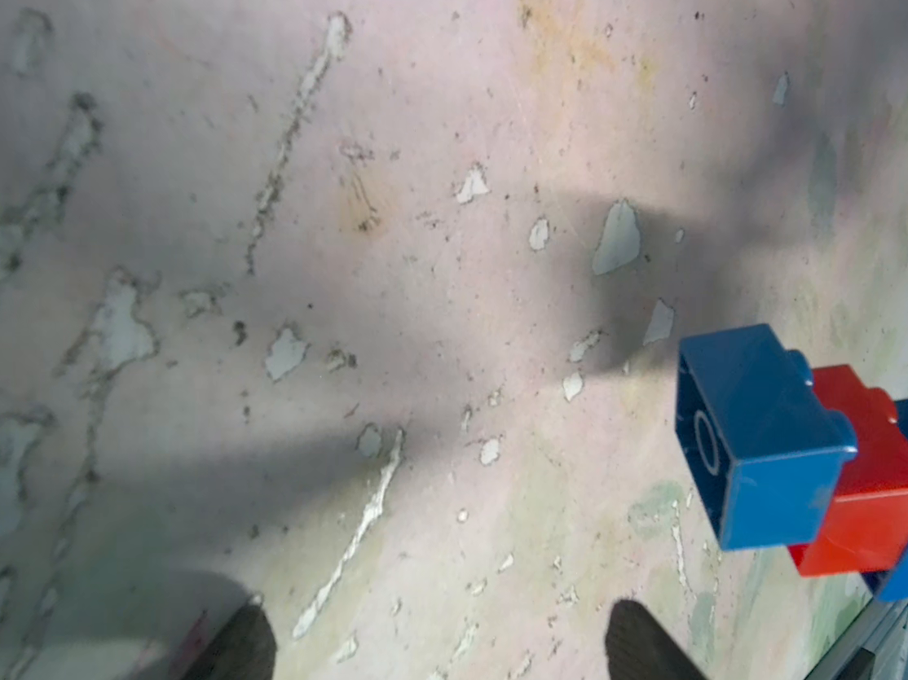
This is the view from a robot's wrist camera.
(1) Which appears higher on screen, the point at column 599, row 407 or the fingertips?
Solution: the point at column 599, row 407
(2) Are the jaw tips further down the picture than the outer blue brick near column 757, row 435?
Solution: yep
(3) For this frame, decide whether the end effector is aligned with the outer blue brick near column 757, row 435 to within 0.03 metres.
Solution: nope
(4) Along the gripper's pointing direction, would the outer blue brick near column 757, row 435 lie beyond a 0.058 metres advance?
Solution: nope
